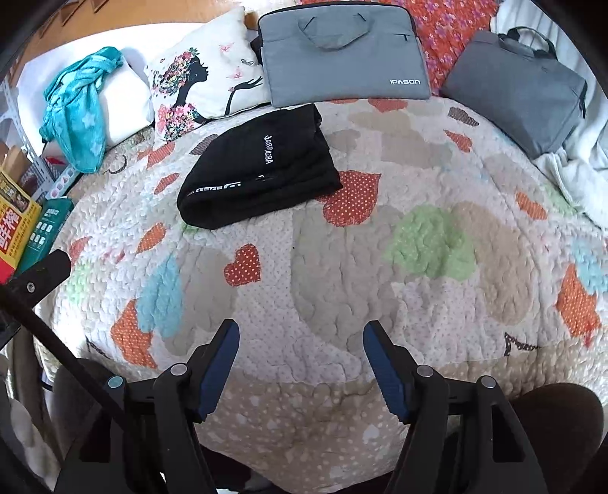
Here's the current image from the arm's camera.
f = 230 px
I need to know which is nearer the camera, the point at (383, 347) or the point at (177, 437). The point at (177, 437)
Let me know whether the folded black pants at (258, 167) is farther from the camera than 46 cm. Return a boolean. False
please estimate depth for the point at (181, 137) 49.2 cm
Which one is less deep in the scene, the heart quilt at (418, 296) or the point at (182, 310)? The heart quilt at (418, 296)
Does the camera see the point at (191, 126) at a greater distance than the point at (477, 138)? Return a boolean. True
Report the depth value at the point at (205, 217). 24.8 cm
